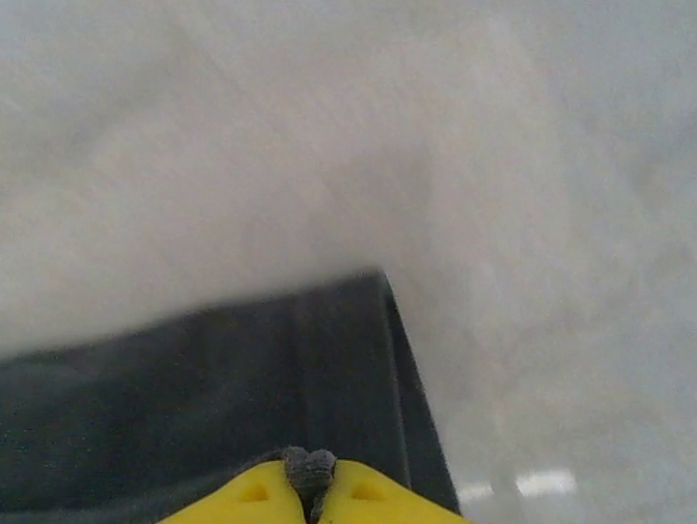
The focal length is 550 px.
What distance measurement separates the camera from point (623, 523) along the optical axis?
151mm

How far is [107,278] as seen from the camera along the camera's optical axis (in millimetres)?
148

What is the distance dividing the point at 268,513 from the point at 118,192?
10.5cm

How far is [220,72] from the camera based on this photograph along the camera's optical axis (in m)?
0.141

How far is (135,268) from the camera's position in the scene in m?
0.148

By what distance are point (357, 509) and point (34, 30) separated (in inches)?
5.68

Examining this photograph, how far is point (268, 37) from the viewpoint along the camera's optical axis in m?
0.139

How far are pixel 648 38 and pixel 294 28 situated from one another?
3.29 inches

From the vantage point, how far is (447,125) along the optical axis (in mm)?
140

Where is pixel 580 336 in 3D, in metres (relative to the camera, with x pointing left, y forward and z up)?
(-0.059, 0.145, -0.019)

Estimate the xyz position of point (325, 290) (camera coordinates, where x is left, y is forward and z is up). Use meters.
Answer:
(0.006, 0.146, -0.008)

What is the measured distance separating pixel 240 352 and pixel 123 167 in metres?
0.059

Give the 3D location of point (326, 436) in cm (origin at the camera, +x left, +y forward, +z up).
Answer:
(0.6, 14.5, -4.7)

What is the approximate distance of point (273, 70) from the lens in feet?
0.460

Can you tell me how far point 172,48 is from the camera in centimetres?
14.1

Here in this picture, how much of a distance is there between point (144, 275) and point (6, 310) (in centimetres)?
4.4

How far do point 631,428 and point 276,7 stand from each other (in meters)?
0.141

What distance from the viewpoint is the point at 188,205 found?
145mm
